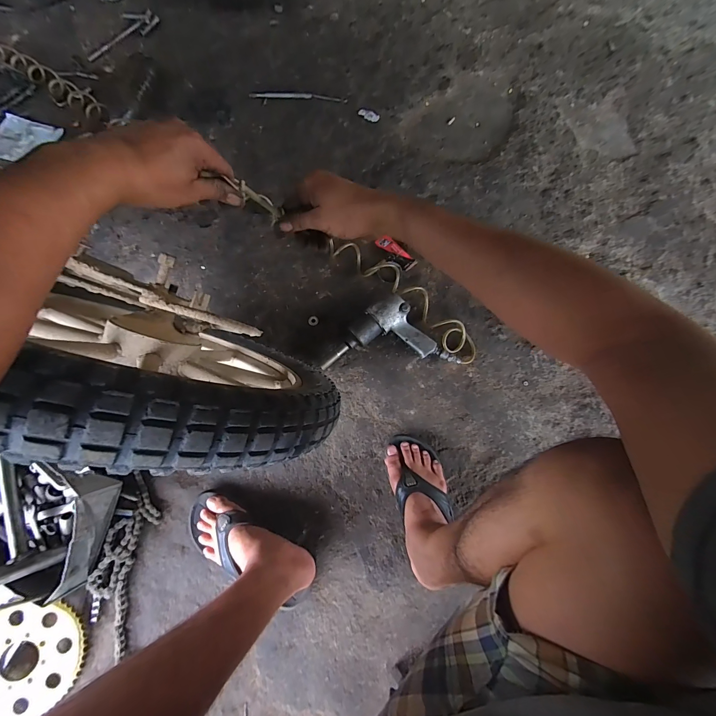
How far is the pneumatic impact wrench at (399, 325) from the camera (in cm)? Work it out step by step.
Opposite edges: (320, 366), (458, 359)
Physical span across the view ≈ 32.2 cm
Span in the image = √((458 − 320)² + (366 − 359)²) = 138 px
Focal length ≈ 320 px
Depth = focal length × physical span / span in the image = 320 × 32.2 / 138 = 74.7 cm
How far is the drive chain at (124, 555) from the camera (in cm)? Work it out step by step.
Opposite edges: (140, 473), (116, 663)
Physical span across the view ≈ 37.9 cm
Span in the image = √((140 − 116)² + (663 − 473)²) = 192 px
Depth = focal length × physical span / span in the image = 320 × 37.9 / 192 = 63.2 cm
